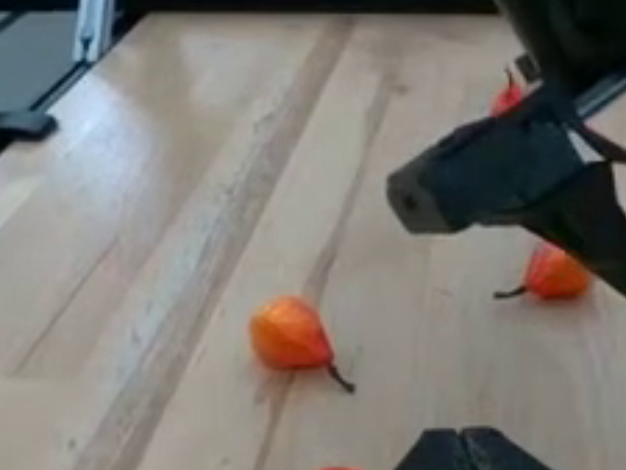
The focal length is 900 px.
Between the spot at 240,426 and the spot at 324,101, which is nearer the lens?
That would be the spot at 240,426.
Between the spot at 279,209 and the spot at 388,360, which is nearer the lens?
That would be the spot at 388,360.
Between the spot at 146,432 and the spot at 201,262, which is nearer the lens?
That would be the spot at 146,432.
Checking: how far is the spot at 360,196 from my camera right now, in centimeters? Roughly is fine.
The spot at 360,196 sits about 50 cm away.
